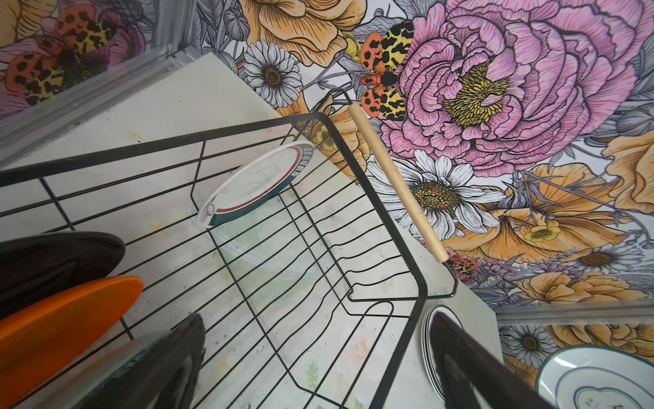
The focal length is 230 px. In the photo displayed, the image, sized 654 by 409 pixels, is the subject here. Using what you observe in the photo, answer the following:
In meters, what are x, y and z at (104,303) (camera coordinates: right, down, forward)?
(-0.183, 0.085, 0.196)

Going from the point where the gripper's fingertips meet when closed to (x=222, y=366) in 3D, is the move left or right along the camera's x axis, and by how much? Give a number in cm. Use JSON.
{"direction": "left", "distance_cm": 12.1}

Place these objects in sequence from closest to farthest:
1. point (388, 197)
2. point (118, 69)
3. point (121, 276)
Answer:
1. point (121, 276)
2. point (118, 69)
3. point (388, 197)

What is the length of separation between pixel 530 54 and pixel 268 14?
0.417 m

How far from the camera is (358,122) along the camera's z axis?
331mm

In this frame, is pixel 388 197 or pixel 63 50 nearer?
pixel 63 50

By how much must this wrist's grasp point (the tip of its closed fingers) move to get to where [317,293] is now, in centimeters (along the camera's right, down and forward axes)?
(-0.2, 11.0, 31.5)

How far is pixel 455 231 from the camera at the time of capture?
24.20 inches

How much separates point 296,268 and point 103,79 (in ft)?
1.442

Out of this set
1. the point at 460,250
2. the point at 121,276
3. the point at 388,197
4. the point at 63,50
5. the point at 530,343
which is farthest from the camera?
the point at 530,343

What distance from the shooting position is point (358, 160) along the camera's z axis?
55.5cm

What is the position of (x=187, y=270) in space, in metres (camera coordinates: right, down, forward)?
(-0.177, 0.092, 0.309)

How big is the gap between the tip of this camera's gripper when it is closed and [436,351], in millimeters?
51

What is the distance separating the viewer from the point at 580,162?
412mm

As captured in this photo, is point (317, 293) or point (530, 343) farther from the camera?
point (530, 343)

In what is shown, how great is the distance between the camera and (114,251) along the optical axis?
21.4 cm

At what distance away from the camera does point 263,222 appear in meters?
0.401

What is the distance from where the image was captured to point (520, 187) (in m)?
0.476

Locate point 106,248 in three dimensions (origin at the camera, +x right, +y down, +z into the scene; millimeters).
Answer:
(-188, 43, 203)

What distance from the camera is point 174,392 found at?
7.8 cm

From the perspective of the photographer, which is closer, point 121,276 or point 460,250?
point 121,276

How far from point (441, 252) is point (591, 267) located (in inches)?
21.75

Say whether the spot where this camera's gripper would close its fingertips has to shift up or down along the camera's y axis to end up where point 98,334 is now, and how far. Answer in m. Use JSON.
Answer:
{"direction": "down", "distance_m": 0.072}

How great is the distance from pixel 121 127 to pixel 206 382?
340mm

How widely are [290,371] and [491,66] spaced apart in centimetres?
53.0

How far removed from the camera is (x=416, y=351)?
1.639 ft

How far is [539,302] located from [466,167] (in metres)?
0.574
